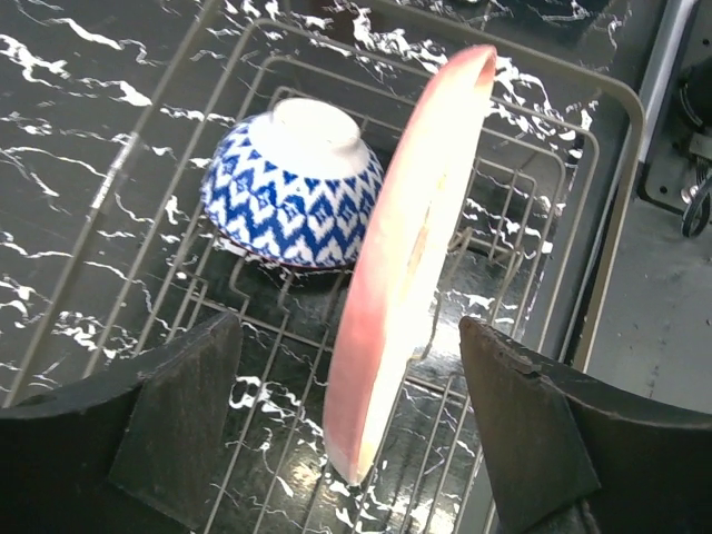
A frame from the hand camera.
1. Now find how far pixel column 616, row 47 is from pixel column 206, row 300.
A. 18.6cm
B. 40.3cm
B.
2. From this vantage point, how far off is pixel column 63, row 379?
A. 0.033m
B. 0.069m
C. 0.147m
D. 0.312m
D.
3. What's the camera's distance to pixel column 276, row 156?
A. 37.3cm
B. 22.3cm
B.
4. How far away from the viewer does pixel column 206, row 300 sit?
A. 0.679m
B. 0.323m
B.
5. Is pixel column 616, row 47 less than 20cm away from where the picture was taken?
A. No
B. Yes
A.
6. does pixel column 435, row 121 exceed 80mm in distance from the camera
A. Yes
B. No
A.
